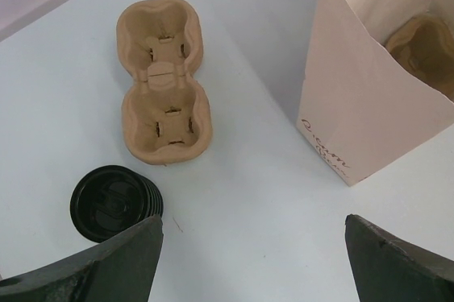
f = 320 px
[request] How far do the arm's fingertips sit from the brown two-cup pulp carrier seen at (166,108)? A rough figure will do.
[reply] Approximately 32 cm
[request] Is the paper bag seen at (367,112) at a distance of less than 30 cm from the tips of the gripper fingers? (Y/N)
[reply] Y
